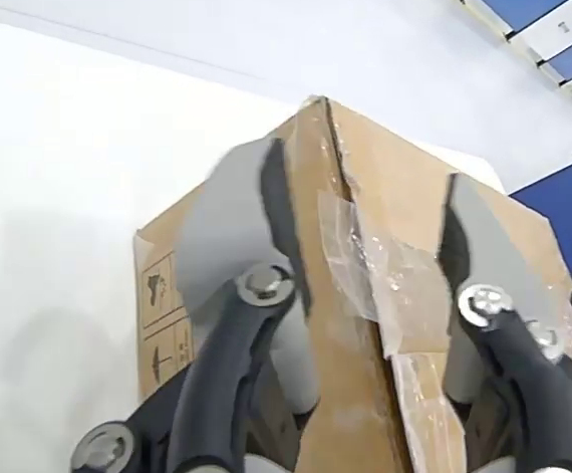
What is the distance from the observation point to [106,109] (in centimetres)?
33.4

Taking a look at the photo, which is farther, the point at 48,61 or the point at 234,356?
the point at 48,61

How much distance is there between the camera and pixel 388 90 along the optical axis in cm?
237.2

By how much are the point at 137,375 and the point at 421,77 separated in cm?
284.9

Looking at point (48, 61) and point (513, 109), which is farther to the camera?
point (513, 109)

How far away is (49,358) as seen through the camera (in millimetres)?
255

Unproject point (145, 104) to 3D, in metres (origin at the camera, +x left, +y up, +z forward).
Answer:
(0.100, 0.094, 0.357)

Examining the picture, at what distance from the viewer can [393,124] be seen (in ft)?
7.35

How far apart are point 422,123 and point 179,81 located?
2.31 metres

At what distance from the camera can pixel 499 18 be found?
4.57m

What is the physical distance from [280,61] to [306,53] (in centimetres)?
20.0

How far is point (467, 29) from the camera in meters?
4.05

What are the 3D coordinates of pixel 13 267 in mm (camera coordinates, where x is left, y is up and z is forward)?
(132, -14, 260)

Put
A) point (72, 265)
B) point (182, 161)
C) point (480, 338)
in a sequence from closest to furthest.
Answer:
point (480, 338) < point (72, 265) < point (182, 161)

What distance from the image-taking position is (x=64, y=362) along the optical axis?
0.850 feet

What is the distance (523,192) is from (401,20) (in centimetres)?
221.4

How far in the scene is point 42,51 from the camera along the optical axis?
315mm
